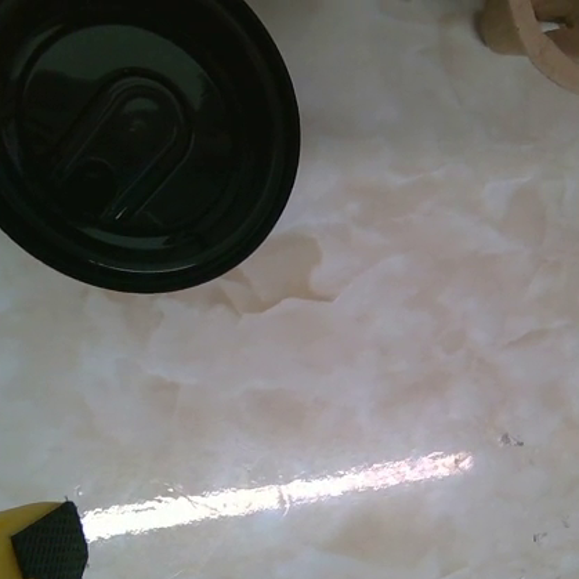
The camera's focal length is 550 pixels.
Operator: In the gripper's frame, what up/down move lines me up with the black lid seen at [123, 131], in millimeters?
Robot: 56 millimeters up
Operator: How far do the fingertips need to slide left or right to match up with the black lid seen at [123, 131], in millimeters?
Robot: 66 millimeters to the left
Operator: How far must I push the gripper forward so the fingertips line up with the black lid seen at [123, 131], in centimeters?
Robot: 9.6 centimeters
